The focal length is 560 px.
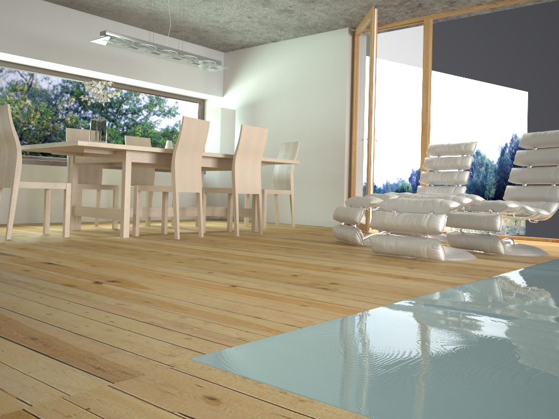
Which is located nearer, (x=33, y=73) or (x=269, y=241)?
(x=269, y=241)

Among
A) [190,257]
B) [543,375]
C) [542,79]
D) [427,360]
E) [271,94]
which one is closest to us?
[543,375]

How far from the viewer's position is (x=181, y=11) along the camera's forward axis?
6306 millimetres

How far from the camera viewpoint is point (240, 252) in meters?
3.77

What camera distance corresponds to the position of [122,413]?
1.04m

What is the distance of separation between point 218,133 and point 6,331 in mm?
6185

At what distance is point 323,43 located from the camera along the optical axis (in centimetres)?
696

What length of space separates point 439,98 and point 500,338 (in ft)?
16.0

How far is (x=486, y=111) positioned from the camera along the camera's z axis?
579 cm

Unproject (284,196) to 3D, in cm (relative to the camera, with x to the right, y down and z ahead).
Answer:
(7, -18, 740)

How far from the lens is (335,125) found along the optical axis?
6.86m

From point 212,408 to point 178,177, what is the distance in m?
3.70

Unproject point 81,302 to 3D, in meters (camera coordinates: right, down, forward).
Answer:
(-0.70, 0.33, 2.01)

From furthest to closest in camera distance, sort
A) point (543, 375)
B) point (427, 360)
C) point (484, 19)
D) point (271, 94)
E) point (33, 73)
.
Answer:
point (271, 94), point (33, 73), point (484, 19), point (427, 360), point (543, 375)

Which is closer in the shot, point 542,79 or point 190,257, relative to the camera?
point 190,257

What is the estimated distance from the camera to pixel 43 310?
1.87 meters

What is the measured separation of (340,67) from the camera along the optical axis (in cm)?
681

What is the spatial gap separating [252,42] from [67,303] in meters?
6.15

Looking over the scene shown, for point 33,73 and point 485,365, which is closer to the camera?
point 485,365

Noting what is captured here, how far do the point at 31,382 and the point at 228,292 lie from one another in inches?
44.4

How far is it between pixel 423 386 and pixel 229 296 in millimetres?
1096

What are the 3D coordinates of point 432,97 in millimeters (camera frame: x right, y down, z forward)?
(1709, -1256, 6185)

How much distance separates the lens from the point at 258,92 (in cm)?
770
